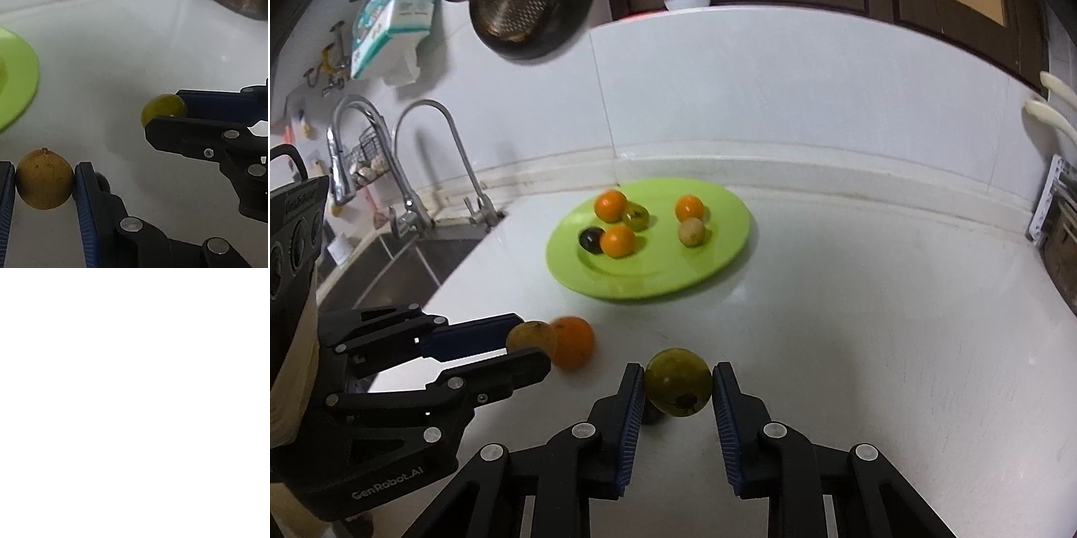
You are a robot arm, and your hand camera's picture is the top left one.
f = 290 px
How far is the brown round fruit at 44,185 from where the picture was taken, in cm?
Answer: 11.0 centimeters
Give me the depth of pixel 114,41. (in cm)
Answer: 37.9 centimeters
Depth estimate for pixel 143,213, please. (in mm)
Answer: 221 millimeters
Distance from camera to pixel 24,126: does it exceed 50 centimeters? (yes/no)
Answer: No
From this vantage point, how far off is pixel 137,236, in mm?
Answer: 82 millimeters
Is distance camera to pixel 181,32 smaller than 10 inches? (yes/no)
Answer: No
